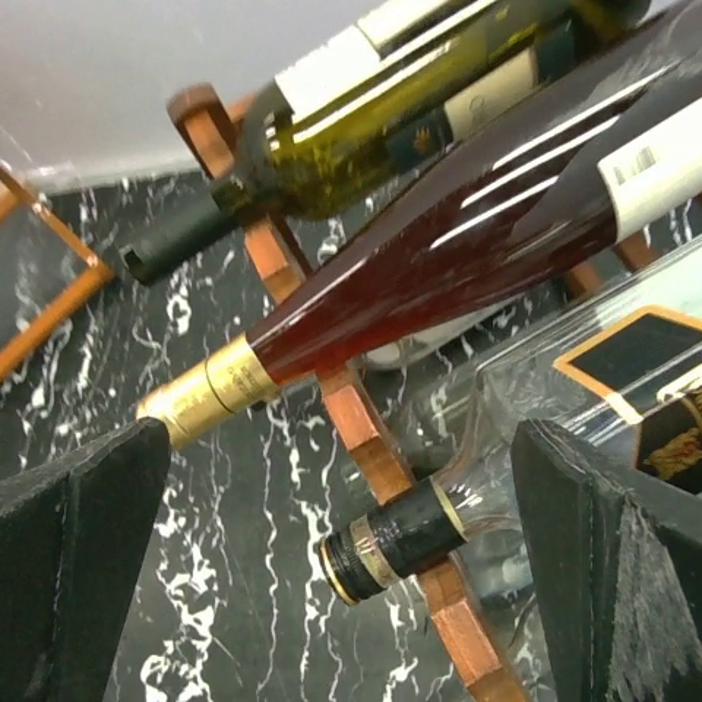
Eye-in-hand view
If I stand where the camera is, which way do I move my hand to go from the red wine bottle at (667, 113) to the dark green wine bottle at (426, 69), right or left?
Left.

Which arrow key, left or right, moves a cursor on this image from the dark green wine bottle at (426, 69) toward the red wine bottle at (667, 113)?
Right.

